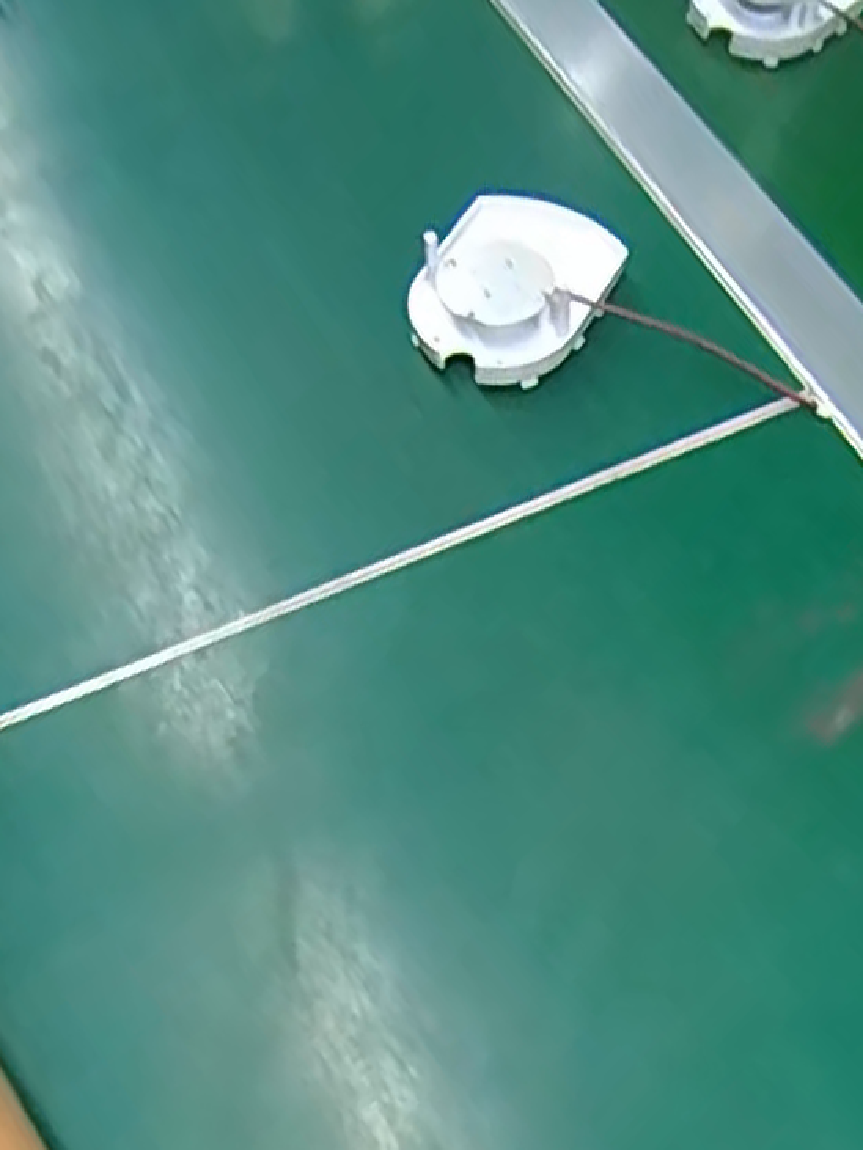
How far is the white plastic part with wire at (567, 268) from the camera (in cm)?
42.0
